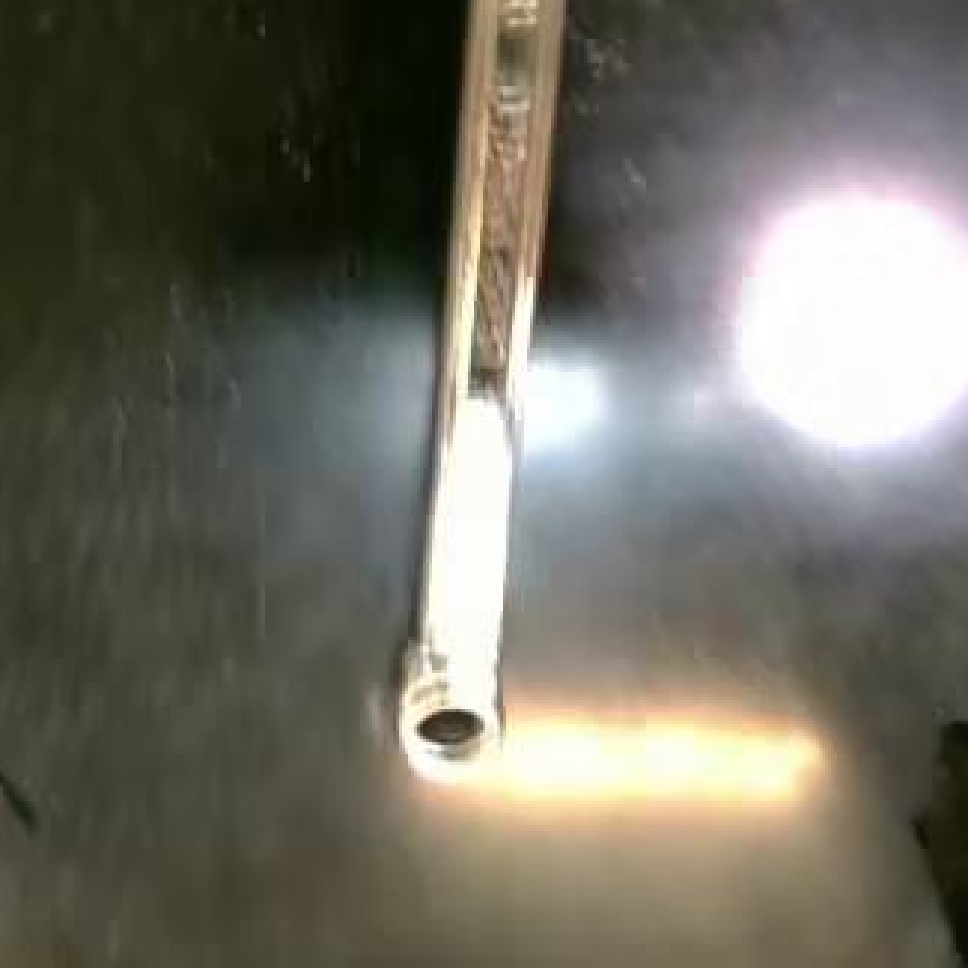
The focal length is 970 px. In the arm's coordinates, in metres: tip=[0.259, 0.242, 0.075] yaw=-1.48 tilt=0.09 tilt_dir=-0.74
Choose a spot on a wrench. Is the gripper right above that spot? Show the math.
Wrench: at (486, 344)
Where the gripper would land: (436, 484)
Gap right in the image ~ 0.008 m
Gap up in the image ~ 0.023 m
Image right, in the arm's axes = (cos(yaw), sin(yaw)) = (cos(-1.48), sin(-1.48)) = (0.091, -0.996)
Image up, in the arm's axes = (-sin(yaw), cos(yaw)) = (0.996, 0.091)
Move = gap right * image right + gap up * image up = 0.008 * (0.091, -0.996) + 0.023 * (0.996, 0.091) = (0.024, -0.006) m
Target = tip + move = (0.259, 0.242) + (0.024, -0.006) = (0.283, 0.236) m
Distance to move = sqrt(0.024**2 + (-0.006)**2) = 0.025 m
Lined up (within 0.02 m)? 0.025 >= 0.02, so no
